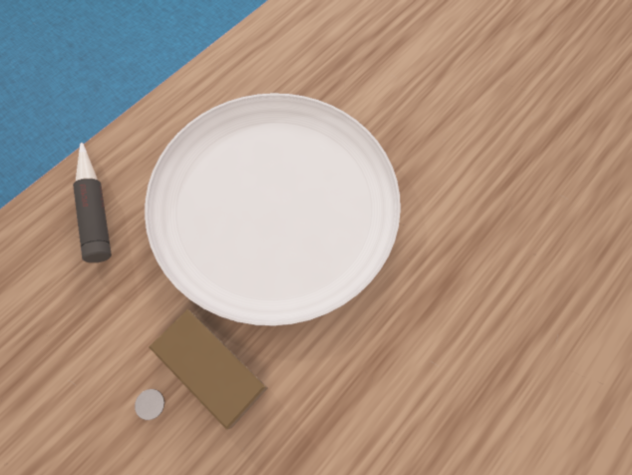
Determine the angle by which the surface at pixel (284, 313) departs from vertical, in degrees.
66

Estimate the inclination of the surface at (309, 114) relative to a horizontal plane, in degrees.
22

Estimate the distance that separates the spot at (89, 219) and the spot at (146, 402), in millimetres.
133

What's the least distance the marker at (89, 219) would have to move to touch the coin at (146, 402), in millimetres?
97

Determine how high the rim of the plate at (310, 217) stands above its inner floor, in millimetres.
12

